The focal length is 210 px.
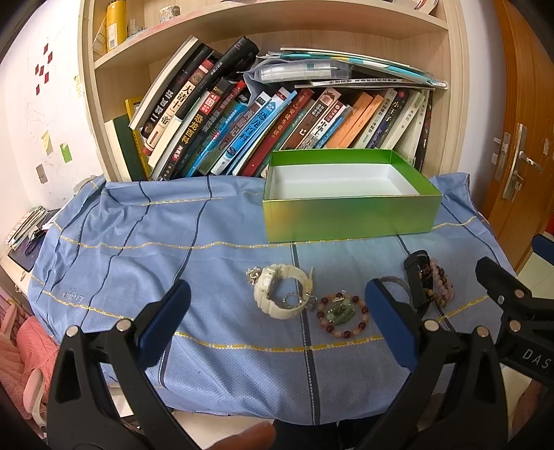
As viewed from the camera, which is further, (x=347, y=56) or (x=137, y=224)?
(x=137, y=224)

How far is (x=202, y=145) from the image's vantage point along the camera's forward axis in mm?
410

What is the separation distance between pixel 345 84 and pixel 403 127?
167 millimetres

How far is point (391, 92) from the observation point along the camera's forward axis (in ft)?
1.15

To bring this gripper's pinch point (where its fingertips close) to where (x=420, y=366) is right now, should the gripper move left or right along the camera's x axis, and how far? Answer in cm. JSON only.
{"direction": "right", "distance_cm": 4.6}

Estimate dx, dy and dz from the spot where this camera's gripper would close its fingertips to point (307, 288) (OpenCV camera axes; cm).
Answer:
(3.4, 4.0, 9.3)

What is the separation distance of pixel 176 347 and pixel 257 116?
0.42m

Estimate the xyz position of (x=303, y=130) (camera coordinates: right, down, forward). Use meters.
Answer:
(0.055, -0.185, 0.411)

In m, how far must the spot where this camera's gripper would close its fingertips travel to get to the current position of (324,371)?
0.12

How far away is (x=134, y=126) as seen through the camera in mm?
361

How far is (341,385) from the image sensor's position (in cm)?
14.5

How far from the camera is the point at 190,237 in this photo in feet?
1.13

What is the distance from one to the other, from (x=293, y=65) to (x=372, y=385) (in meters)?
0.46

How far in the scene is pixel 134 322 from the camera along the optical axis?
0.07 meters

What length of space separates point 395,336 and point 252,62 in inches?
20.24

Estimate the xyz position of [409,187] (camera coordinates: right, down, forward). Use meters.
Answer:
(0.260, -0.063, 0.357)

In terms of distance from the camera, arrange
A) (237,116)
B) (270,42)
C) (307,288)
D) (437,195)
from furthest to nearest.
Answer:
(270,42) > (237,116) > (437,195) > (307,288)

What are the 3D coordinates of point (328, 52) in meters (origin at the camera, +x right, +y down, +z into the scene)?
(0.085, -0.279, 0.265)

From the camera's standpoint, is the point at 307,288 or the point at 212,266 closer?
the point at 307,288

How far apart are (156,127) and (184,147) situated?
111mm

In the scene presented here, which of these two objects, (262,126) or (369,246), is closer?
(369,246)

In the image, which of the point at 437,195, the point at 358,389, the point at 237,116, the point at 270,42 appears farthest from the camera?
the point at 270,42

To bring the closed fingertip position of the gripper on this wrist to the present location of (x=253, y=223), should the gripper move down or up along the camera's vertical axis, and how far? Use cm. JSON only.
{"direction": "up", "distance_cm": 2.9}

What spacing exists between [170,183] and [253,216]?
0.22 m

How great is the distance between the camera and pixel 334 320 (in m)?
0.20

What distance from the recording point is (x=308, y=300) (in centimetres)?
21.2

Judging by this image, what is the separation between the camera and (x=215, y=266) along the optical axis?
0.934 ft
